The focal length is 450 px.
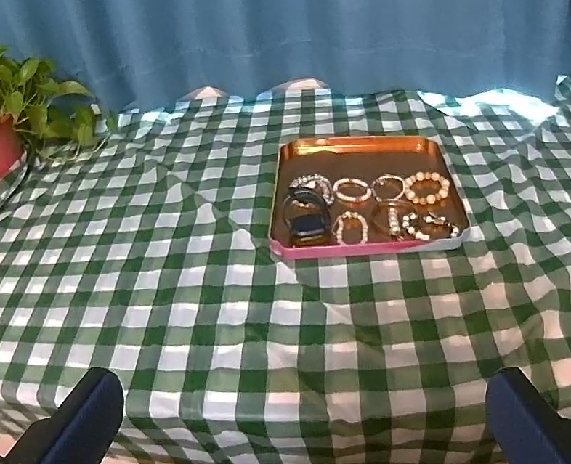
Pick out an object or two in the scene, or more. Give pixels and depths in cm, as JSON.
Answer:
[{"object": "worktop", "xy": [170, 303], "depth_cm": 50.9}]

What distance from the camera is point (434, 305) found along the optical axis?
463mm

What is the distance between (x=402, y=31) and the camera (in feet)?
2.398

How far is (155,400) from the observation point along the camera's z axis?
16.22 inches

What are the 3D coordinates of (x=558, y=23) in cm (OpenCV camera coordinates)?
(48.8, -38.1, 63.4)

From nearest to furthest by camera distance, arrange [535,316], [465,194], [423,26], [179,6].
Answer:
[535,316] → [465,194] → [423,26] → [179,6]

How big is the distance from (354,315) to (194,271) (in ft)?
0.670

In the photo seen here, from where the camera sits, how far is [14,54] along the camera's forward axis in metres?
0.772

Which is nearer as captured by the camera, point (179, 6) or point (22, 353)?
point (22, 353)

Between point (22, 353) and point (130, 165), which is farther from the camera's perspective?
point (130, 165)

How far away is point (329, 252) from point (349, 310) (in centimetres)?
8.5

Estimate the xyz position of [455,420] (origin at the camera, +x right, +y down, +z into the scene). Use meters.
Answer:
(0.158, 0.177, 0.370)

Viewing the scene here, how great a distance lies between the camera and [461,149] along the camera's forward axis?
2.249 feet

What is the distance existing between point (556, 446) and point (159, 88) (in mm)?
903

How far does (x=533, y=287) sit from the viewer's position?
0.450 meters

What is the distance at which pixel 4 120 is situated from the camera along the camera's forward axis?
27.12 inches

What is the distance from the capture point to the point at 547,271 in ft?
1.505

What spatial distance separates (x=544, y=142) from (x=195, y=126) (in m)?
0.647
